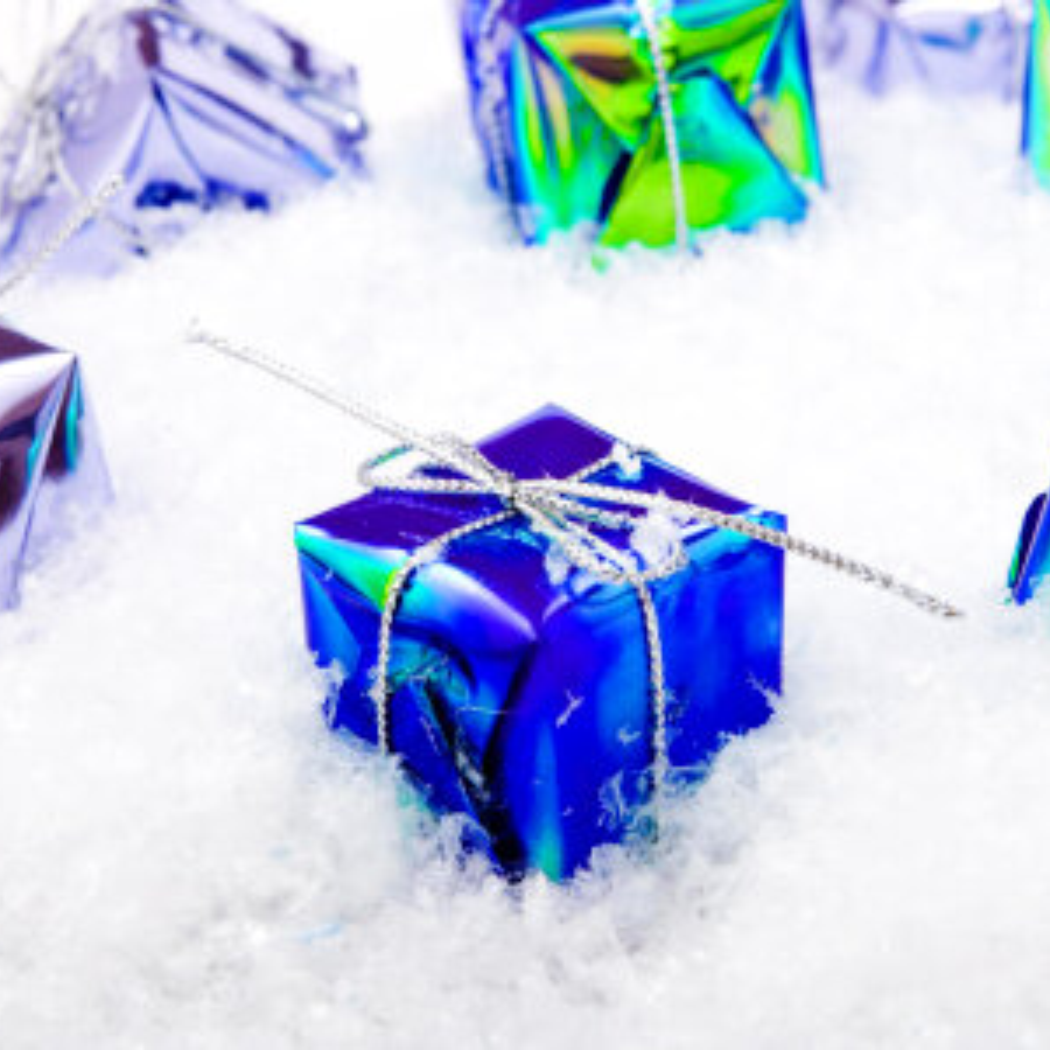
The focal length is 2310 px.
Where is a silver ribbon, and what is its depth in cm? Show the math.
Position in the image: (554, 523)
Endpoints: (190, 341), (960, 614)
Size in pixels = sqrt((960 - 190)^2 + (614 - 341)^2) = 817 px
Physical size: about 4.6 cm
Depth = focal length * physical size / size in pixels = 2310 * 4.6 / 817 = 13.0 cm
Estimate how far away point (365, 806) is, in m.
0.13
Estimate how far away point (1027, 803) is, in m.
0.13
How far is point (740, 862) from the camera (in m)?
0.13
